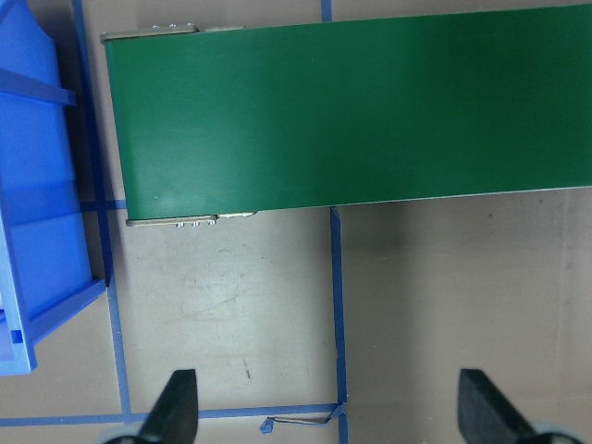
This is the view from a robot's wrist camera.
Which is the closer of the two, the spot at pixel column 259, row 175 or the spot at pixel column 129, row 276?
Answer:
the spot at pixel column 259, row 175
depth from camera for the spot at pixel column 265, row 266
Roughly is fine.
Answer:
45 centimetres
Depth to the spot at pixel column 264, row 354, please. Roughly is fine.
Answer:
47 centimetres
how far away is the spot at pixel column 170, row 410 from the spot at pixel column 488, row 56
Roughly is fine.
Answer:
36 centimetres
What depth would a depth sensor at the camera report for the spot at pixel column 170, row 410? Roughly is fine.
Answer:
12 centimetres
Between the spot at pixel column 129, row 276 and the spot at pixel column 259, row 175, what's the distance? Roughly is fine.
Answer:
19 centimetres
